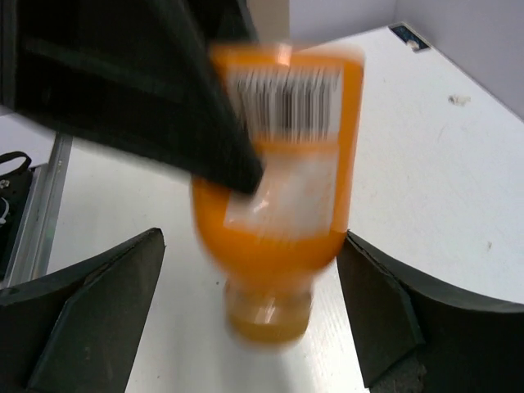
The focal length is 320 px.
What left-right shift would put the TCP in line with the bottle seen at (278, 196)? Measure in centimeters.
right: 1.2 centimeters
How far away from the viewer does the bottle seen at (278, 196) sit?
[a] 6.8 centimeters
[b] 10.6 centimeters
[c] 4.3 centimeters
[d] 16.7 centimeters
b
